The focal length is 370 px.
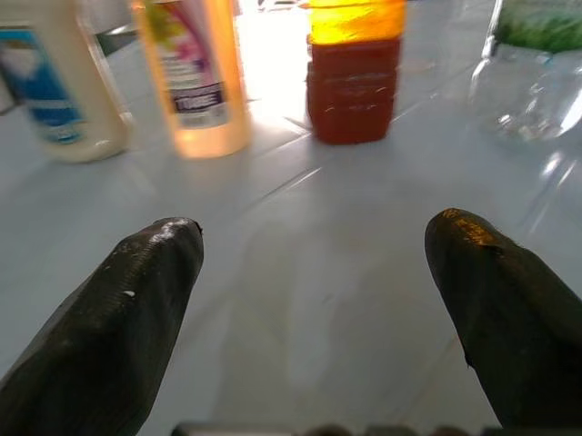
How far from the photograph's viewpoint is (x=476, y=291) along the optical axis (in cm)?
7.5

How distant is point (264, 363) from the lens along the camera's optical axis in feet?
0.40

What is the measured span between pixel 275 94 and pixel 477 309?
0.28m

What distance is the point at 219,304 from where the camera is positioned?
141mm

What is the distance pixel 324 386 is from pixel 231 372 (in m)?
0.03

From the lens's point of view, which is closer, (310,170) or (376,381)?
(376,381)

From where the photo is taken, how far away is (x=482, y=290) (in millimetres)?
73

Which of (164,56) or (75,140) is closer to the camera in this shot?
(164,56)

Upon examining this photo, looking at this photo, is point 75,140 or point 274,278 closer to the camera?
point 274,278

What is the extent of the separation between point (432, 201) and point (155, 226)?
13.9 cm

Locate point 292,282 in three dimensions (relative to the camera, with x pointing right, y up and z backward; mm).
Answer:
(0, -25, -147)

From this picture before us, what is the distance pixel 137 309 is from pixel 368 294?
0.307 ft

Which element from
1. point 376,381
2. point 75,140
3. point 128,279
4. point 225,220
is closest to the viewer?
point 128,279

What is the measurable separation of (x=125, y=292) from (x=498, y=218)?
0.532ft

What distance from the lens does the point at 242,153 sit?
0.24 meters

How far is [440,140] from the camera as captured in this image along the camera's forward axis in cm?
23.1

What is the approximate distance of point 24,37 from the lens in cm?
19.5

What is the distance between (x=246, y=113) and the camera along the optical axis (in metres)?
0.24

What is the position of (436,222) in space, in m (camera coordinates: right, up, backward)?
(0.037, -0.001, -0.093)

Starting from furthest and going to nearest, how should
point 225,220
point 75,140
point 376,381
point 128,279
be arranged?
point 75,140, point 225,220, point 376,381, point 128,279

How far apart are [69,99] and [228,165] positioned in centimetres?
10.1

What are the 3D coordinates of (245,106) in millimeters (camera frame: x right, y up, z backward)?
(-29, 72, -237)

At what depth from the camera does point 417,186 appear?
0.633 feet
